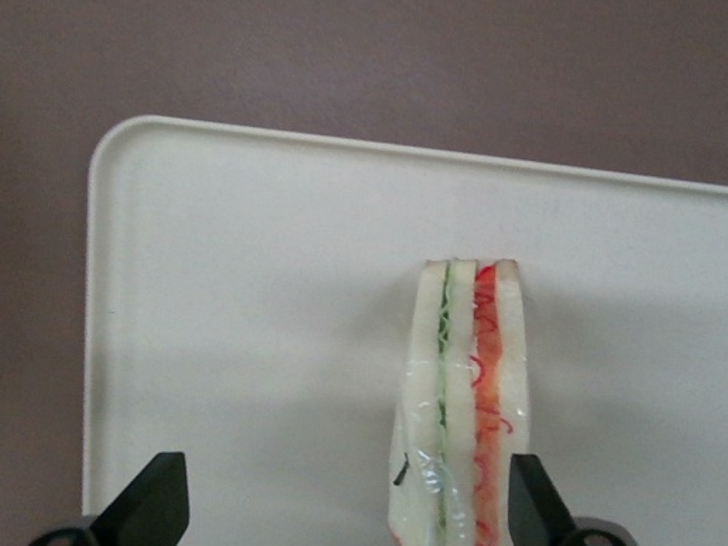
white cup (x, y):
not in view
the spot at (275, 418) depth:
29.7 cm
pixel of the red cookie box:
not in the image
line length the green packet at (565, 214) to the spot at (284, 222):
not in the image
the sandwich distance from lens:
20.9 cm
the spot at (239, 477) z-depth:
30.4 cm
